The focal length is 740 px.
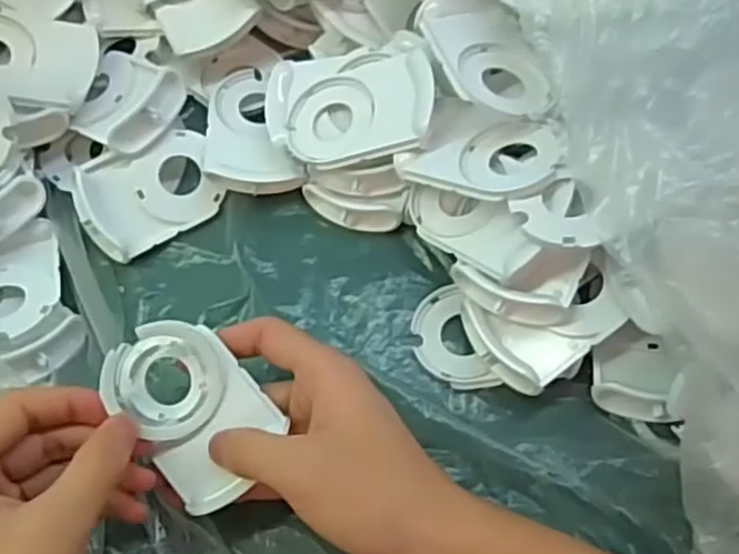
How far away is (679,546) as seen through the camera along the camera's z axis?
32.7 centimetres

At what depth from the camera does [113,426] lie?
0.971ft

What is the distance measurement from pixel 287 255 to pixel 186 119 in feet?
0.388

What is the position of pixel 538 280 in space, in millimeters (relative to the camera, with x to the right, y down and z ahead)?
(80, 2, 354)

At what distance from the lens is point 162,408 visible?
1.077ft

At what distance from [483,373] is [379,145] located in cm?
12.7

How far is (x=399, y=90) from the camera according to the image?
38.5 centimetres

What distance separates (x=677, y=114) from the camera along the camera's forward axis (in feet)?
1.001

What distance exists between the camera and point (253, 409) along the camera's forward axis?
0.324 metres

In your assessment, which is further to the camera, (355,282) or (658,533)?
(355,282)

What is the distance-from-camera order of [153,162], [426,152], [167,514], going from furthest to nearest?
[153,162] > [426,152] > [167,514]

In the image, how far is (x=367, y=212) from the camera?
41.0 cm

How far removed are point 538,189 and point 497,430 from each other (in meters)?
0.118

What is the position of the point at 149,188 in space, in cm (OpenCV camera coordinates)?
(-12.4, -5.0, 41.4)

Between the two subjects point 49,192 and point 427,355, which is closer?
point 427,355

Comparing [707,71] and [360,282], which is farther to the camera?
[360,282]

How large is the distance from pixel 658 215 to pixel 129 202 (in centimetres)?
27.4

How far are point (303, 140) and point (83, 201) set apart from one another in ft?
0.412

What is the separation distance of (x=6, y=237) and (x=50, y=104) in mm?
78

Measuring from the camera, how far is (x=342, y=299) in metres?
0.398

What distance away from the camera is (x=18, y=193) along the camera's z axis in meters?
0.395

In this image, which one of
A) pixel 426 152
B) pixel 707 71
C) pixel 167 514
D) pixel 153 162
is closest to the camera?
pixel 707 71

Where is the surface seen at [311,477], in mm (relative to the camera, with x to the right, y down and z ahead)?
(-22, 77, 281)
